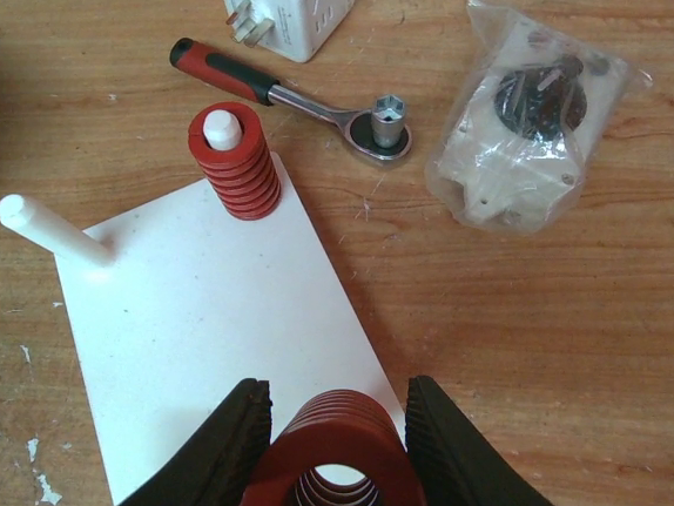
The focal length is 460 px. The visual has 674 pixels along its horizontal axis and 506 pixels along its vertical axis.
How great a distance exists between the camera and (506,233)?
224 millimetres

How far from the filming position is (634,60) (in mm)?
260

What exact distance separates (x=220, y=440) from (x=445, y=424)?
1.33 inches

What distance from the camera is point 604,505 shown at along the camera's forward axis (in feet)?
0.61

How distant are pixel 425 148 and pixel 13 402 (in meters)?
0.24

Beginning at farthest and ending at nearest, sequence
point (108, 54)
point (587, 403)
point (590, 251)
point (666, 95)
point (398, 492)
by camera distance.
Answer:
point (108, 54)
point (666, 95)
point (590, 251)
point (587, 403)
point (398, 492)

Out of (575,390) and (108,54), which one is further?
(108,54)

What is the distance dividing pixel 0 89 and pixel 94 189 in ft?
0.34

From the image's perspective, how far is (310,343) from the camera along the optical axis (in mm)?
199

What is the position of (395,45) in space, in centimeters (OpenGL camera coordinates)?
(3.5, 12.6, -27.3)

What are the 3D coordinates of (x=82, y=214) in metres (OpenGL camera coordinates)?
(-0.137, 0.021, -0.243)

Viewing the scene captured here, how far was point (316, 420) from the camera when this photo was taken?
84mm

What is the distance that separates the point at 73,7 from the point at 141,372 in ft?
0.84

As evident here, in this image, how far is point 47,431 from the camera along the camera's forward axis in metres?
0.21

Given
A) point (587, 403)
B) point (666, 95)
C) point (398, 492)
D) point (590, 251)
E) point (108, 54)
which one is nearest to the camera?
point (398, 492)

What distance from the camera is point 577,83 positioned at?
0.20m

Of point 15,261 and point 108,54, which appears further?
point 108,54

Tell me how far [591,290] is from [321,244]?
0.13m

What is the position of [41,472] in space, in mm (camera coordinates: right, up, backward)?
(-130, -96, -200)

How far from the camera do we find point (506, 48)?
0.704 feet

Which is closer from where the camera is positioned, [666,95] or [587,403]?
[587,403]

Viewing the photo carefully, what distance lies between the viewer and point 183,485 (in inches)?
2.21

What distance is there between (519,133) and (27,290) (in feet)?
0.81
